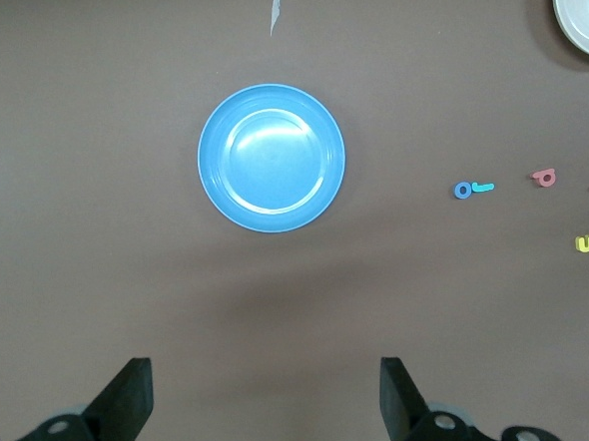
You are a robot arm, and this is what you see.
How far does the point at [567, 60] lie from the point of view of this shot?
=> roughly 539mm
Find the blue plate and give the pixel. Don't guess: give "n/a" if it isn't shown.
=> [272, 158]
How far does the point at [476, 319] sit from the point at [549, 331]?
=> roughly 122mm
